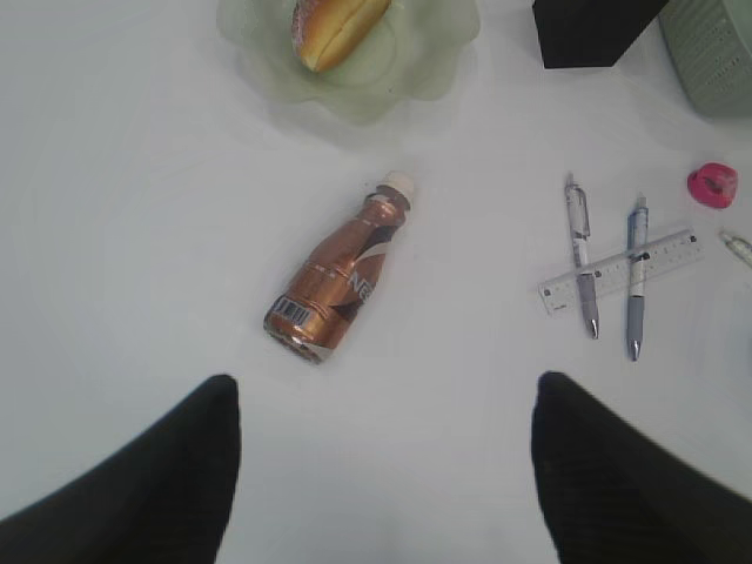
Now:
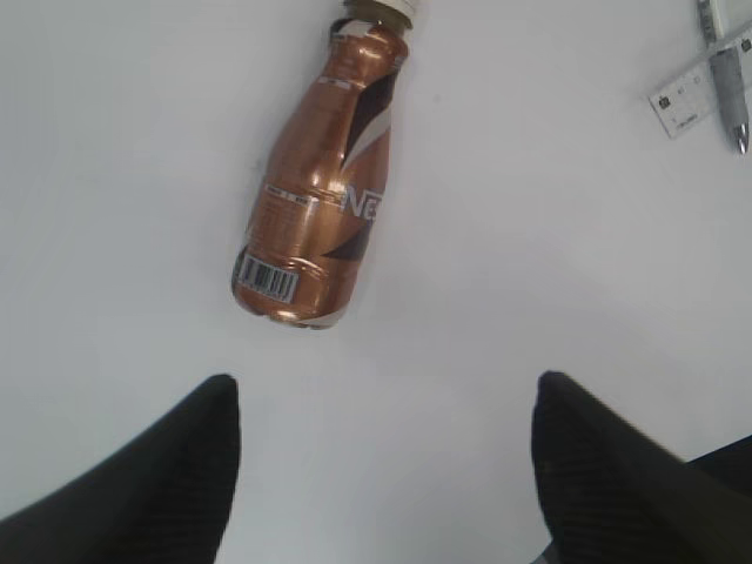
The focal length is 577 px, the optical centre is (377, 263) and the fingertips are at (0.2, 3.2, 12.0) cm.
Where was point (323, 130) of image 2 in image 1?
[350, 241]
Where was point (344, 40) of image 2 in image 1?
[372, 202]
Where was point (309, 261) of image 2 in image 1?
[322, 306]
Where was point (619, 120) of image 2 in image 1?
[520, 297]
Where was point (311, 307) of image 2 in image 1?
[314, 336]
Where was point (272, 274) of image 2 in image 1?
[296, 309]
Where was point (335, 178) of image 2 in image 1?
[349, 264]
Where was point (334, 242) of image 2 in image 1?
[338, 301]
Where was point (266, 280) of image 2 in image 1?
[291, 312]
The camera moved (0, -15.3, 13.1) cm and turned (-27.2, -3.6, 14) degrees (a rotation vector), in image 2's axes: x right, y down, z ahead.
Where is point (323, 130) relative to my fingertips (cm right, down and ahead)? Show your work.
Same point in image 1: (350, 241)
Lens distortion: small
With the camera's turn undone = (350, 241) rotated by (27.2, 3.6, -14) degrees = (343, -54)
Shift in y = -54 - 130 = -184 px
Pixels from centre = -54 - 263 = -317 px
Depth = (focal length * move down - pixels from centre * move ahead) / shift = (577 * (-15.3) - (-317) * 13.1) / (-184) = (-8828.1 - (-4152.7)) / (-184) = -4675.4 / (-184) = 25.4 cm
Right of the camera = (x - centre x) * depth / focal length = (323 - 377) * 25.4 / 577 = -2.4 cm
Down from the camera = (y - centre y) * depth / focal length = (130 - 263) * 25.4 / 577 = -5.9 cm
From the fingertips = (right, down, depth) - fingertips = (-2.4, -5.9, 25.4) - (0.2, 3.2, 12.0) = (-2.6, -9.1, 13.4) cm
Between the fingers? no
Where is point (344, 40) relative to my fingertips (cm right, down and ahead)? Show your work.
Same point in image 1: (372, 202)
Lens distortion: small
With the camera's turn undone = (372, 202) rotated by (27.2, 3.6, -14) degrees = (356, -113)
Shift in y = -113 - 40 = -153 px
Pixels from centre = -113 - 263 = -376 px
Depth = (focal length * move down - pixels from centre * move ahead) / shift = (577 * (-15.3) - (-376) * 13.1) / (-153) = (-8828.1 - (-4925.6)) / (-153) = -3902.5 / (-153) = 25.5 cm
Right of the camera = (x - centre x) * depth / focal length = (344 - 377) * 25.5 / 577 = -1.5 cm
Down from the camera = (y - centre y) * depth / focal length = (40 - 263) * 25.5 / 577 = -9.9 cm
From the fingertips = (right, down, depth) - fingertips = (-1.5, -9.9, 25.5) - (0.2, 3.2, 12.0) = (-1.7, -13.1, 13.5) cm
Between the fingers? no
